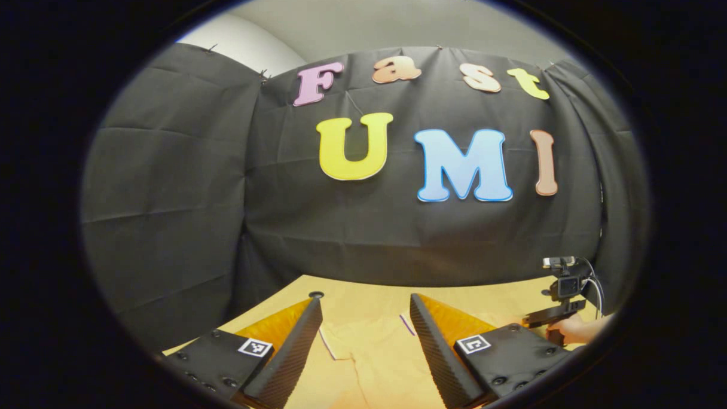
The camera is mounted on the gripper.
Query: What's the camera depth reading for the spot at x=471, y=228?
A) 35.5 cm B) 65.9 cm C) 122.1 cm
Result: B) 65.9 cm
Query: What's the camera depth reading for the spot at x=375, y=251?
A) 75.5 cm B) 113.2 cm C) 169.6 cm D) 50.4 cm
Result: A) 75.5 cm
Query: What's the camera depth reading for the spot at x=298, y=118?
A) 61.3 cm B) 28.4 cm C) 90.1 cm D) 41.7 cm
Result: C) 90.1 cm
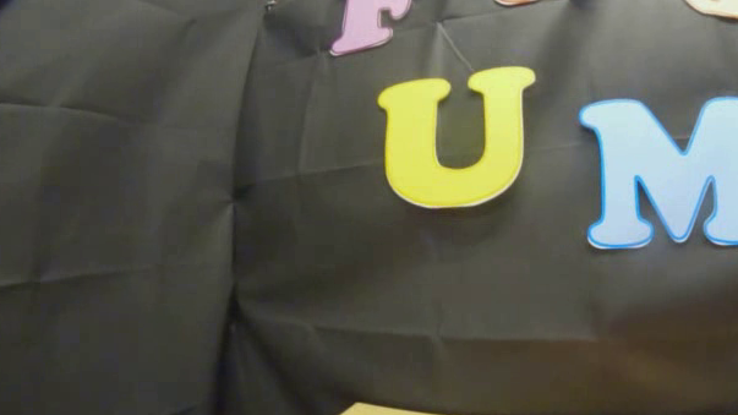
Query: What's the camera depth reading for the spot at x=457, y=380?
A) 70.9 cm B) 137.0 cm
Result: A) 70.9 cm
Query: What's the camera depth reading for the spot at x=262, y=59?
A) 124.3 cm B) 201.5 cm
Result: A) 124.3 cm
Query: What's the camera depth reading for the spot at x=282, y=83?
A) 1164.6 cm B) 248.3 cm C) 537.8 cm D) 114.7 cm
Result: D) 114.7 cm
